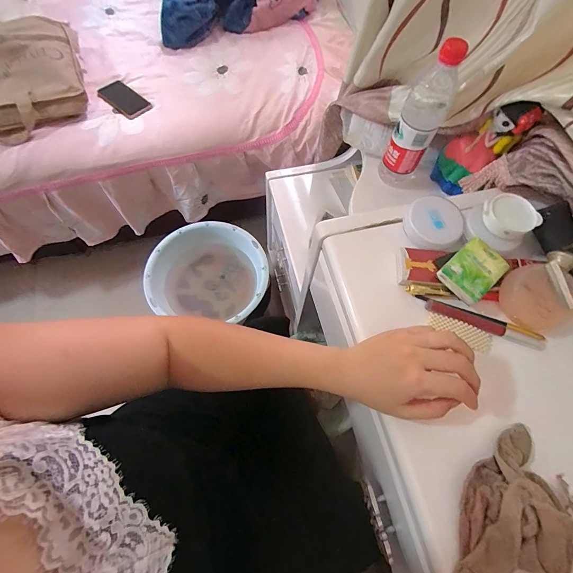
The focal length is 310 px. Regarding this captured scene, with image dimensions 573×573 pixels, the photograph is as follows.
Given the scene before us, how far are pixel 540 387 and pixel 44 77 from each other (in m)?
1.150

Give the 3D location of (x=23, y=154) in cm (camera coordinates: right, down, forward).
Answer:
(-64.3, -32.1, 75.3)

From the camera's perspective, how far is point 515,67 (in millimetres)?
438

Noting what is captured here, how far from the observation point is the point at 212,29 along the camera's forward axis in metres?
0.961

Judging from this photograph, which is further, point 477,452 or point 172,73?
point 172,73

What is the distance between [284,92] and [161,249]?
21.64 inches

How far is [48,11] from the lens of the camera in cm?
93.7

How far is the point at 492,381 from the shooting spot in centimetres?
35.3

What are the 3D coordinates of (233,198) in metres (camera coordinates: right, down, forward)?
(-0.173, -0.289, 1.013)

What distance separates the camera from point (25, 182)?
0.755 meters

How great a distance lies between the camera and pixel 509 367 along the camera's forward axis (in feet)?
1.179

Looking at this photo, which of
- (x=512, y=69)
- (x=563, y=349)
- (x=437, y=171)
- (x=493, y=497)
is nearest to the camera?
(x=493, y=497)

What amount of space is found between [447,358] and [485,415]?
10.2 cm

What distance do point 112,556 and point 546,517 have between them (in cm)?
34.8

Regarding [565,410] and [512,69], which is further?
[512,69]

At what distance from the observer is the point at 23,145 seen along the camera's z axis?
747mm

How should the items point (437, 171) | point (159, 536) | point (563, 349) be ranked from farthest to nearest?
point (437, 171), point (563, 349), point (159, 536)

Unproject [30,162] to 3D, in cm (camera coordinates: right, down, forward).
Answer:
(-62.7, -30.4, 75.8)

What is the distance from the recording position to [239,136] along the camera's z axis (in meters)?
0.818

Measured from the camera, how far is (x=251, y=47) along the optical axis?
0.968 meters

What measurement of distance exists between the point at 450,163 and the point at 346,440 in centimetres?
65.8

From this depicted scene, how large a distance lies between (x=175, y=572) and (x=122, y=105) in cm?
105.5

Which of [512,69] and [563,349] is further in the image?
[512,69]
